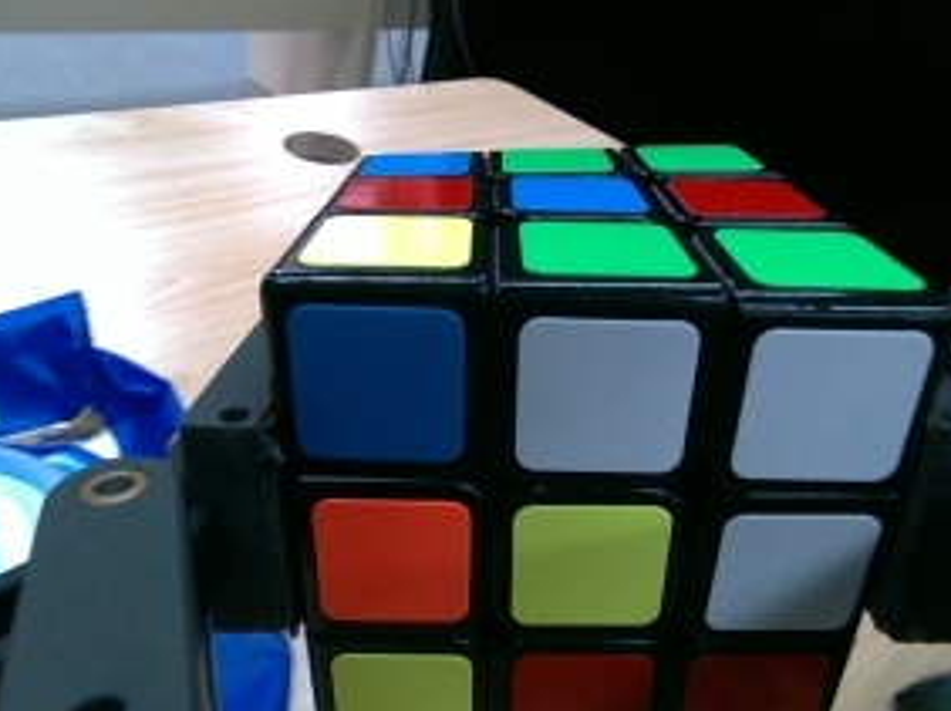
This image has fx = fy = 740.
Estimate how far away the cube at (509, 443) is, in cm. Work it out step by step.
Real size ≈ 6.1 cm
Opposite edges: (281, 443), (915, 443)
Size in pixels = 915 − 281 = 634 px
Depth = focal length × real size / size in pixels = 740 × 6.1 / 634 = 7.1 cm
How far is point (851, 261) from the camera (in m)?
0.070
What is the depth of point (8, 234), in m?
0.329
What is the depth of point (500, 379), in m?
0.067
